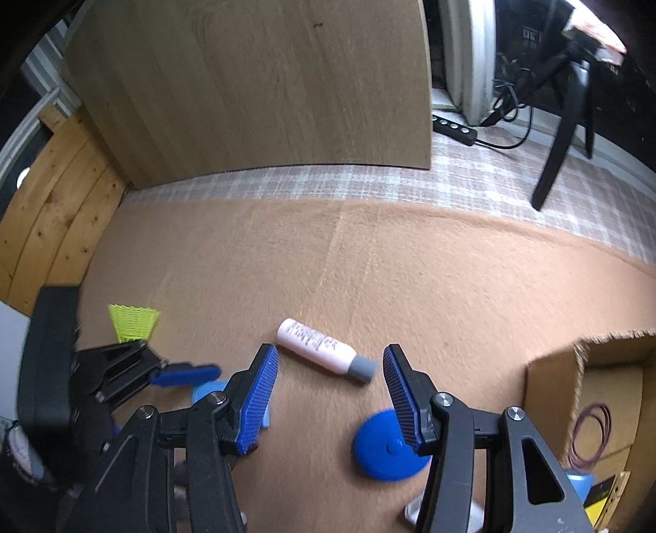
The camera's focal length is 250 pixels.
**Question:** Tell me which of point (243, 193) and the pink tube seen at (318, 346) is more distant from the lens. Tell me briefly.
**Answer:** Point (243, 193) lies farther out.

**Question:** Estimate the camera's range to point (162, 394). Tell me briefly.
**Answer:** Around 7.8 inches.

**Question:** quick q: point (407, 468) under 10 inches from the cam? Write 1 for yes and 0 for no.
**Answer:** 1

**Question:** Given 3 inches, is point (539, 260) nearer the camera than that? Write 1 for yes and 0 for no.
**Answer:** 0

**Question:** Which is more close to camera, point (161, 215) or point (248, 252)? Tell me briefly.
**Answer:** Point (248, 252) is closest.

**Question:** Distance from the pink tube seen at (318, 346) to point (314, 189)? Tell me briefly.
**Answer:** About 6.3 inches, straight-line.

